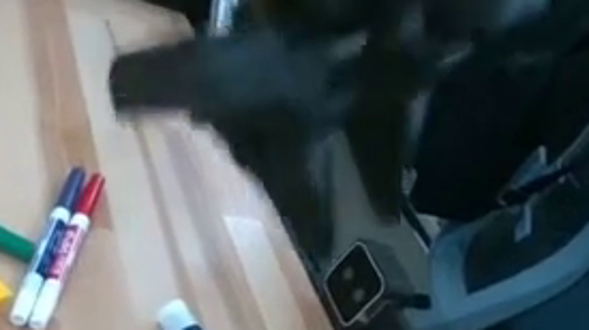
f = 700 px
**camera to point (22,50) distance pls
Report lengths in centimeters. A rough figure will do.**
53 centimeters

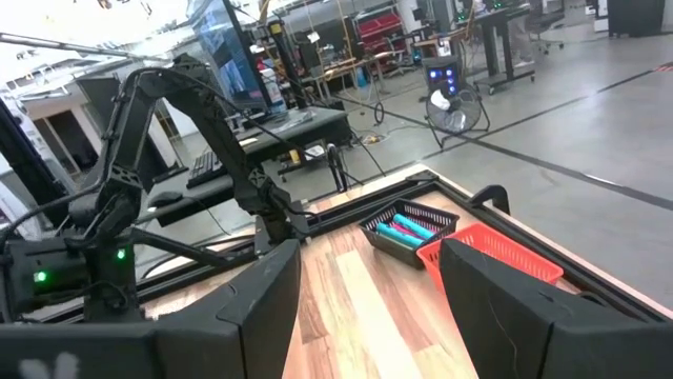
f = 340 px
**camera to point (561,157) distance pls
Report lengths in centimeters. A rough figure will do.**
248 centimeters

